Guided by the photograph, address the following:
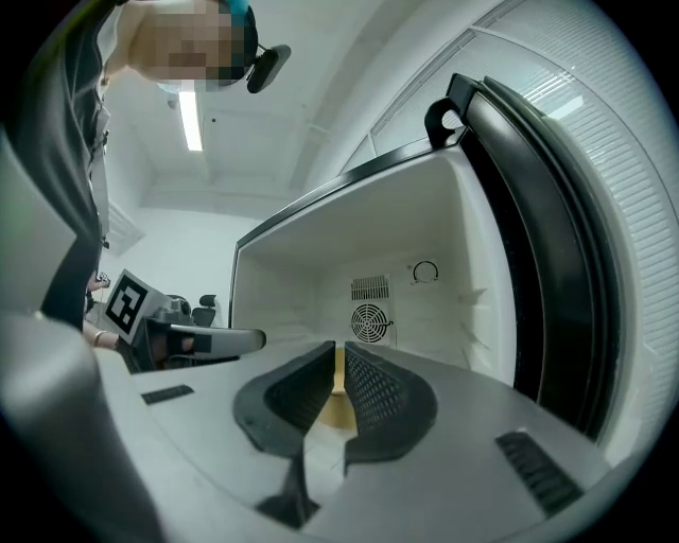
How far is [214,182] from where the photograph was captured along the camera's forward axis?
7.339 feet

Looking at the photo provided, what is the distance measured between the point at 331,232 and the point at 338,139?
6.652 ft

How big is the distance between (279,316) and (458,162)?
0.397 metres

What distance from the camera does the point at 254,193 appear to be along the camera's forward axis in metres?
2.542

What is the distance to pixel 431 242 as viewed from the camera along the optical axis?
0.790ft

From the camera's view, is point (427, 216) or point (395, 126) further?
point (395, 126)

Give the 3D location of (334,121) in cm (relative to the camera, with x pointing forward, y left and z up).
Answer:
(178.0, 7.7, 204.6)

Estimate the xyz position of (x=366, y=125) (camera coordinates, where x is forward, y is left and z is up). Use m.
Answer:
(1.107, -0.227, 1.226)

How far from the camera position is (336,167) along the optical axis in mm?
1575

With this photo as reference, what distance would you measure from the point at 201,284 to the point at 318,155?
8.586 feet

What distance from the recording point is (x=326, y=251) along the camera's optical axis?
0.951 feet

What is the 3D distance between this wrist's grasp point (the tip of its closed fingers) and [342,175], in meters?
0.162

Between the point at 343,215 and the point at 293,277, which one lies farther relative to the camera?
the point at 293,277

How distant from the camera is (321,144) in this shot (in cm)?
210.0

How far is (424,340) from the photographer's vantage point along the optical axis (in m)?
0.259

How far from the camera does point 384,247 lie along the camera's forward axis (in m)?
0.275

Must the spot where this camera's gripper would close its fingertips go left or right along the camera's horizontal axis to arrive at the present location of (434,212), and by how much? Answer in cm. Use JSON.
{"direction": "right", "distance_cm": 11.1}

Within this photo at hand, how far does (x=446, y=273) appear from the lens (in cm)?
25.8

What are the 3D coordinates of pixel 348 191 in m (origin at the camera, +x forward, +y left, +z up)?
(0.152, -0.008, 0.077)

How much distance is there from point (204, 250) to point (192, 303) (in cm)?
79.3

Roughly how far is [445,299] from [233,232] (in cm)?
280.2

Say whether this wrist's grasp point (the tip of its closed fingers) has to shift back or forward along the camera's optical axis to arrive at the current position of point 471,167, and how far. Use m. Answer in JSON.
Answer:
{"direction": "back", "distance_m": 0.023}

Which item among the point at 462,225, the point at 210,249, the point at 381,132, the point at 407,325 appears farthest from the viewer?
the point at 210,249

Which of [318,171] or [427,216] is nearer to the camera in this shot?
[427,216]

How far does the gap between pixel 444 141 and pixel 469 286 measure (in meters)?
0.133

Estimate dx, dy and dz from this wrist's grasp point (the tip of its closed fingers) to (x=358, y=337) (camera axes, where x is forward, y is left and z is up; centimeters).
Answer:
(22.9, -4.6, -10.2)

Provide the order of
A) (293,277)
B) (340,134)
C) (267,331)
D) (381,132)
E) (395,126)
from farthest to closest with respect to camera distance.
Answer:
(340,134) → (381,132) → (395,126) → (293,277) → (267,331)
